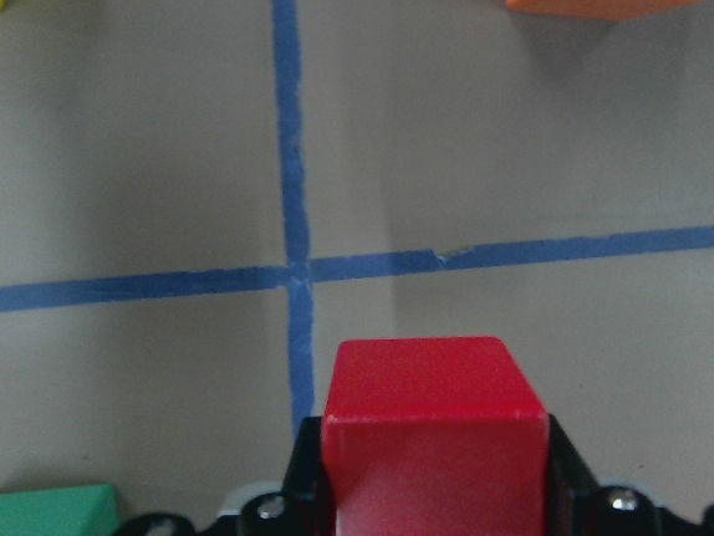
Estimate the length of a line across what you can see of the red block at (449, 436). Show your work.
Physical span ≈ 5.3 cm
Opposite edges: (322, 436), (547, 436)
Span in pixels = 547 − 322 = 225 px
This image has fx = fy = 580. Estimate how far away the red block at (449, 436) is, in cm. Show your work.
Depth = focal length × physical span ÷ span in pixels = 580 × 5.3 ÷ 225 = 13.7 cm
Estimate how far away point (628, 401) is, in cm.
25.9
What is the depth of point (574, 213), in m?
0.236
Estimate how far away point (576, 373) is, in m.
0.252
